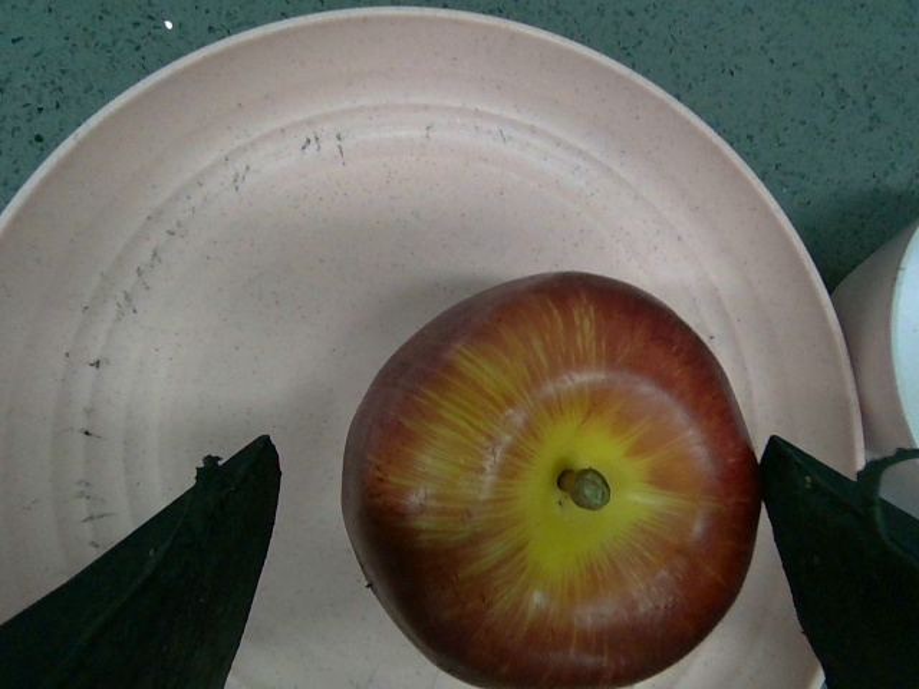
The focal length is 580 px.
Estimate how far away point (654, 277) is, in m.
0.173
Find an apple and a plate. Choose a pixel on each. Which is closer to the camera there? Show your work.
Apple: at (550, 487), depth: about 8.9 cm
Plate: at (224, 251), depth: about 15.7 cm
Compare the depths: 8.9 < 15.7
Closer: apple
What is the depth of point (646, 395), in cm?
9.1
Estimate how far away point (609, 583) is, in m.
0.089
